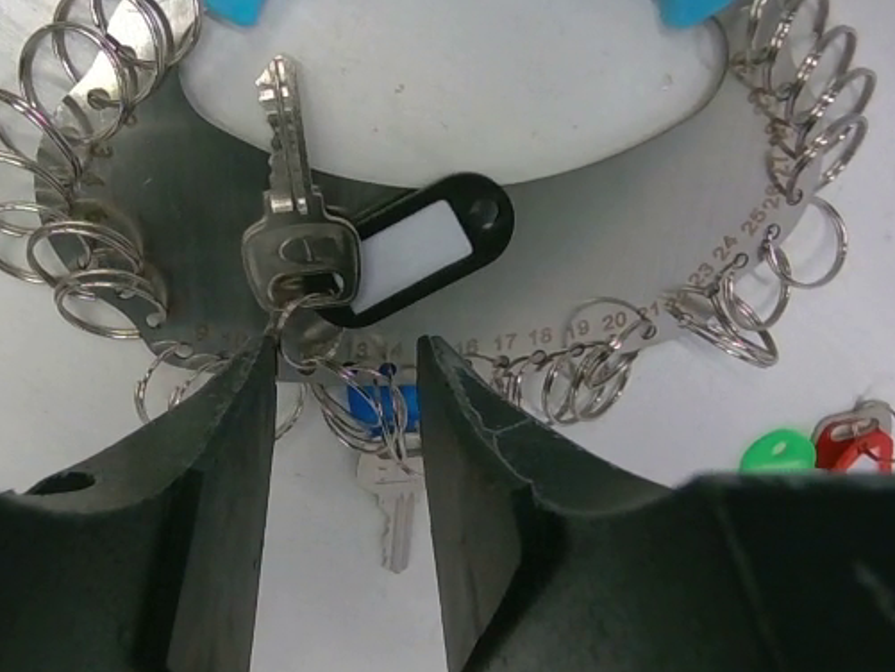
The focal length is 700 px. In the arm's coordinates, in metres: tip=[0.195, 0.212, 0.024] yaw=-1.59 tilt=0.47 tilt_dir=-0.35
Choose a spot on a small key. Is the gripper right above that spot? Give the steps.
Small key: at (395, 483)
Going straight down, the gripper lands at: (341, 325)
Error right in the image ≈ 0.015 m
Error up in the image ≈ -0.055 m
Image right, in the arm's axes = (cos(yaw), sin(yaw)) = (cos(-1.59), sin(-1.59)) = (-0.019, -1.000)
Image up, in the arm's axes = (-sin(yaw), cos(yaw)) = (1.000, -0.019)
Move = error right × image right + error up × image up = 0.015 × (-0.019, -1.000) + (-0.055) × (1.000, -0.019) = (-0.055, -0.014) m
Goal = tip + move = (0.195, 0.212) + (-0.055, -0.014) = (0.140, 0.198) m
Distance to move = √((-0.055)² + (-0.014)²) = 0.057 m
Lined up (within 0.02 m)? 0.057 ≥ 0.02, so no
